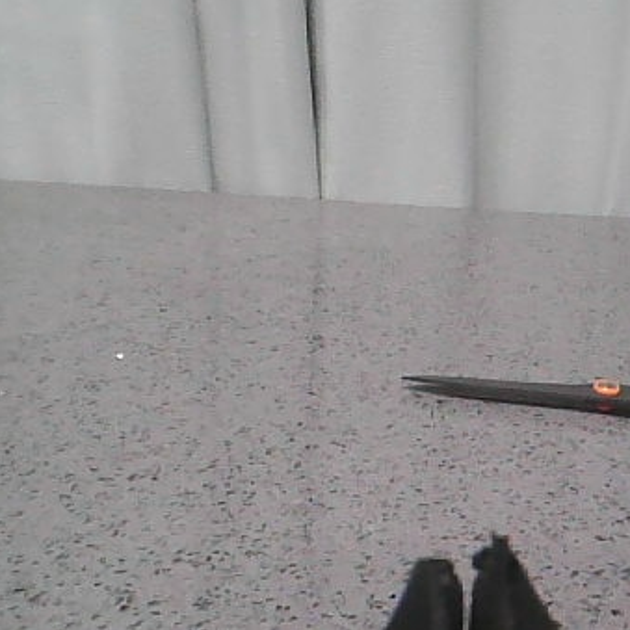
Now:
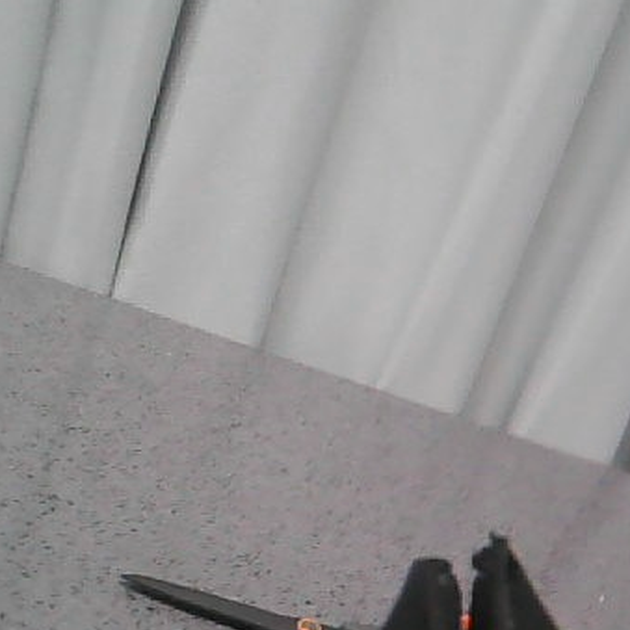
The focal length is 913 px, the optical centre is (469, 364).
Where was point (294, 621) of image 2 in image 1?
[589, 385]
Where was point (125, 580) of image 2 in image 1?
[407, 384]
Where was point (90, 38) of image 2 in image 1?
out of view
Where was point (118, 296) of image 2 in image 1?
[328, 195]
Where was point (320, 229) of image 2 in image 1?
[500, 65]
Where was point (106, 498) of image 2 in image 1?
[368, 332]
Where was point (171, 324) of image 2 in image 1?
[384, 207]
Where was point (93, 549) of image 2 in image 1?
[368, 367]
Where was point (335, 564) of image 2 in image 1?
[614, 346]
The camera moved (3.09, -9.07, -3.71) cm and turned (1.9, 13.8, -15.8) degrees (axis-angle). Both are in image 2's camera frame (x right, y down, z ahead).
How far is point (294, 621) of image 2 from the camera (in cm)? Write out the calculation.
Match in image 1: (589, 385)
Lens distortion: small
Corrected for the turn = (589, 385) rotated by (-1.9, -13.8, 15.8) degrees = (356, 417)
Shift in y = 417 - 621 = -204 px
Pixels from centre = 417 - 364 = 53 px
Depth = (focal length · move down - pixels from centre · move ahead) / shift = (913 · (-9.07) - 53 · (-3.71)) / (-204) = (-8280.91 - (-196.63)) / (-204) = -8084.28 / (-204) = 39.6 cm
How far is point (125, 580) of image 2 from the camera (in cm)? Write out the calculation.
Match in image 1: (407, 384)
Lens distortion: small
Corrected for the turn = (407, 384) rotated by (-1.9, -13.8, 15.8) degrees = (173, 366)
Shift in y = 366 - 580 = -214 px
Pixels from centre = 366 - 364 = 2 px
Depth = (focal length · move down - pixels from centre · move ahead) / shift = (913 · (-9.07) - 2 · (-3.71)) / (-214) = (-8280.91 - (-7.42)) / (-214) = -8273.49 / (-214) = 38.7 cm
